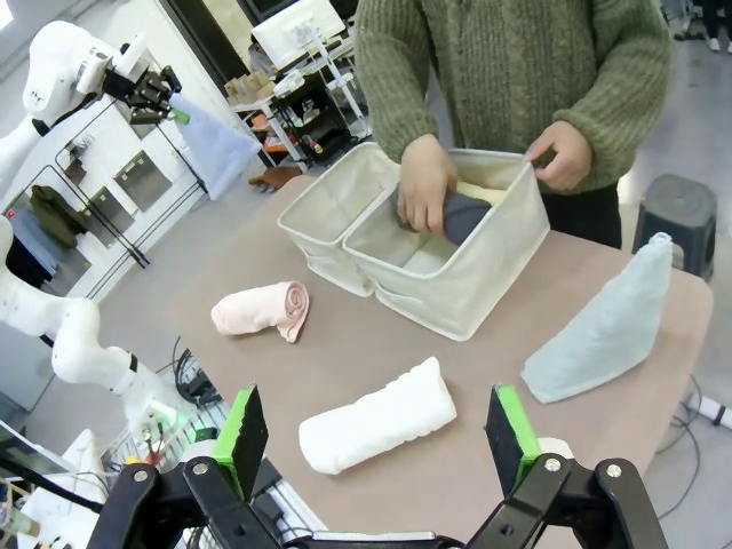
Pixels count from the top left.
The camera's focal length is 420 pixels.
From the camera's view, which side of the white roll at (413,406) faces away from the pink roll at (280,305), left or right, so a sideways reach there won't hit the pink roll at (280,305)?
right
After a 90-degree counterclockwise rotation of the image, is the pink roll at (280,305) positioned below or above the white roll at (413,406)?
below
